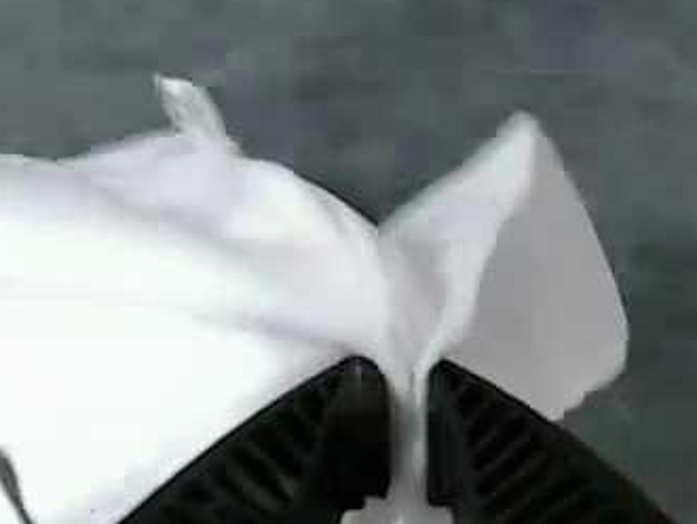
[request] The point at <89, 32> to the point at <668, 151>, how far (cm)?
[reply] 16.7 cm.
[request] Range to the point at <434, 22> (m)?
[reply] 0.270 m.
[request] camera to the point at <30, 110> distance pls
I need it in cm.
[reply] 27.8 cm.
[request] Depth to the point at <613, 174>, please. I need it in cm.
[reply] 26.7 cm.
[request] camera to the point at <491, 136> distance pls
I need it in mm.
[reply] 268 mm.
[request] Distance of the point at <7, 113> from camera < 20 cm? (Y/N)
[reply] N.
